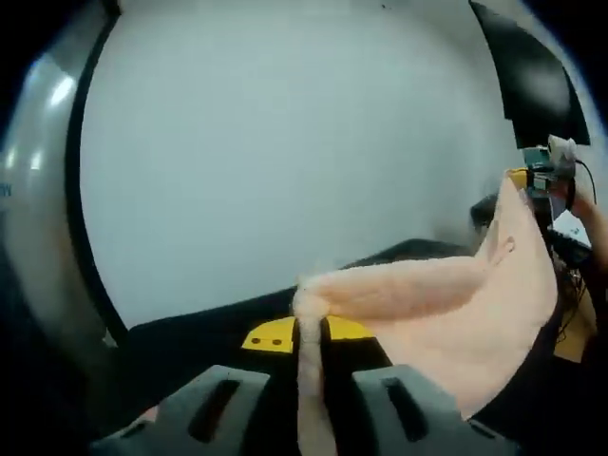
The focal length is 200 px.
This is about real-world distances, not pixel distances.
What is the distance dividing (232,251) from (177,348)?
1.102ft

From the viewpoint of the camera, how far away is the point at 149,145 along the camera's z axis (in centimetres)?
43.6

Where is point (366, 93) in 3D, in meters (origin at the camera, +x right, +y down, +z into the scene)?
(0.231, -0.537, 0.645)

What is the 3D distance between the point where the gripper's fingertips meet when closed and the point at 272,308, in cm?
45.7

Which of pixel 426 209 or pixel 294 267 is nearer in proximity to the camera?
pixel 294 267

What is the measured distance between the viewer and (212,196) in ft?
1.752

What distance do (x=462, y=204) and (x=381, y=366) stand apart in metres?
1.284

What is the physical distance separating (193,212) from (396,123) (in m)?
0.835

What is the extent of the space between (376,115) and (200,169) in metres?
0.665

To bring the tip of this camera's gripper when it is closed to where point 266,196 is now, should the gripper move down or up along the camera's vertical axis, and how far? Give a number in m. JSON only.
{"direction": "up", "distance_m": 0.148}

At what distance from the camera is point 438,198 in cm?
85.2

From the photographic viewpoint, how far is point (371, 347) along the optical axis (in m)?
0.077

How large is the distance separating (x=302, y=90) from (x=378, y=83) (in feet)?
1.190

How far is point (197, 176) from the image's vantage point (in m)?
0.509

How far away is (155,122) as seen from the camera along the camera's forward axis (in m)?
0.428

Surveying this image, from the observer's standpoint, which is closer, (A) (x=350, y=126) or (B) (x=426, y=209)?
(A) (x=350, y=126)

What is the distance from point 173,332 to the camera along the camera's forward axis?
434 millimetres

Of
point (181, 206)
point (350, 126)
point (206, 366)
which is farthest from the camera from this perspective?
point (350, 126)

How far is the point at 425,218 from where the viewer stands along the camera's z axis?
32.78 inches

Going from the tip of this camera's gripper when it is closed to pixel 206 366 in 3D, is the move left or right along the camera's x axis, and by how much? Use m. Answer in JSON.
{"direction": "left", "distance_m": 0.215}

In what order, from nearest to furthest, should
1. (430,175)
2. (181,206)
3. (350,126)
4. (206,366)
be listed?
(206,366)
(181,206)
(350,126)
(430,175)

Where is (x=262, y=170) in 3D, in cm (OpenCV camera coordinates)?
(-13.5, -17.3, 57.3)

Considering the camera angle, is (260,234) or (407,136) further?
(407,136)

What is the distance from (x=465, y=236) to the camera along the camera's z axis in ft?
3.302

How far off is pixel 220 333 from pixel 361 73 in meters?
1.033

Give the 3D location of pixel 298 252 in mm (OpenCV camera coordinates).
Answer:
(-30, 76, 647)

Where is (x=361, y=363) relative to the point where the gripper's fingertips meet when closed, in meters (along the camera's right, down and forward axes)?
(0.024, 0.005, -0.057)
